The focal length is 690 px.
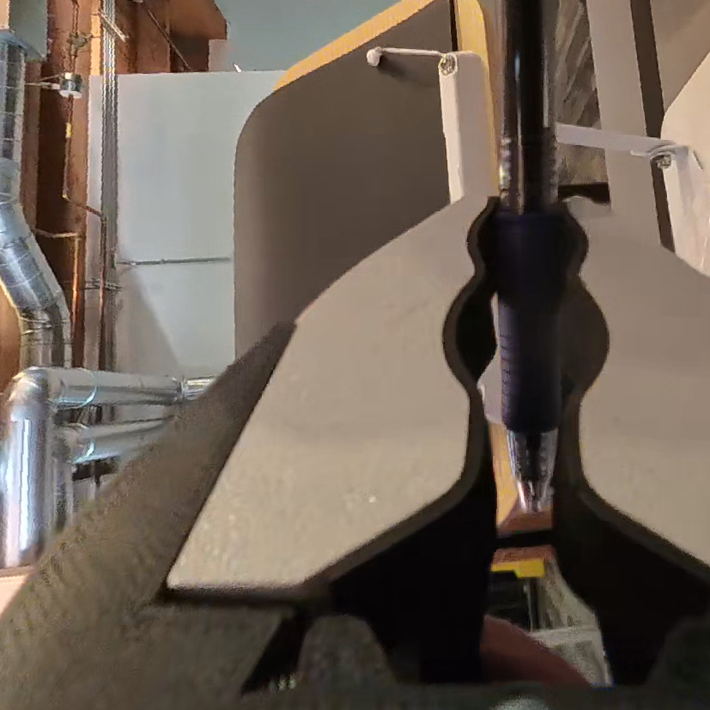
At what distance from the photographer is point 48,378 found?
10.997ft

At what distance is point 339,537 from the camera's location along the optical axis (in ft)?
0.237

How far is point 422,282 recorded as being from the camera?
102mm

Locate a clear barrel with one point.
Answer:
(524, 63)

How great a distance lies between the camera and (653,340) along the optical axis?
0.084 meters

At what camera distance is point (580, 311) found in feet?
0.305

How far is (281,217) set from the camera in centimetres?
54.2

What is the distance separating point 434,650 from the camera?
9.1 cm

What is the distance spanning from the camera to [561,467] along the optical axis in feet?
0.263
